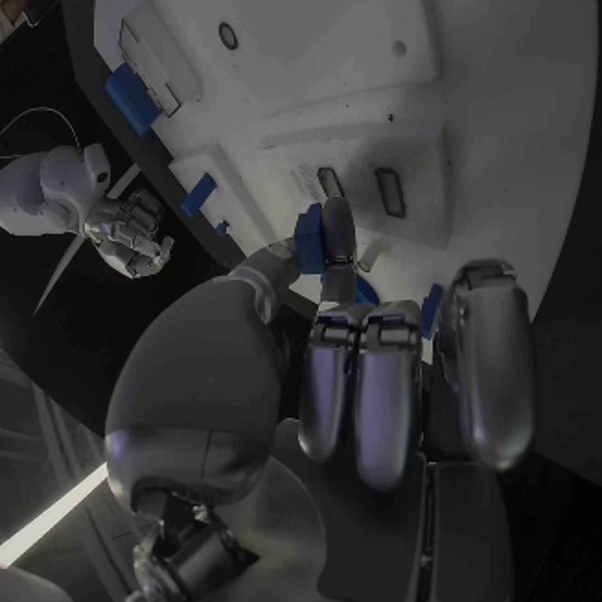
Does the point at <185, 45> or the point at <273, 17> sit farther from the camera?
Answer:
It would be the point at <185, 45>.
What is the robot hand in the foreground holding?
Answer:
A small blue block
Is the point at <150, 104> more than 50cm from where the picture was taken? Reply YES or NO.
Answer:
NO.
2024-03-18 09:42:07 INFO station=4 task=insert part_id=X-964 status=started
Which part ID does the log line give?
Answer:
X-964
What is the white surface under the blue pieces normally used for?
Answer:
It works as a tabletop, holding things up so they can be worked on.
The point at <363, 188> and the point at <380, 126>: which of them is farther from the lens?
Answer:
The point at <363, 188> is the more distant one.
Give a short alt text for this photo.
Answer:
Robot hand gripping a blue block over a white table
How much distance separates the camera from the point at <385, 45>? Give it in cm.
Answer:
The depth is 6.1cm.
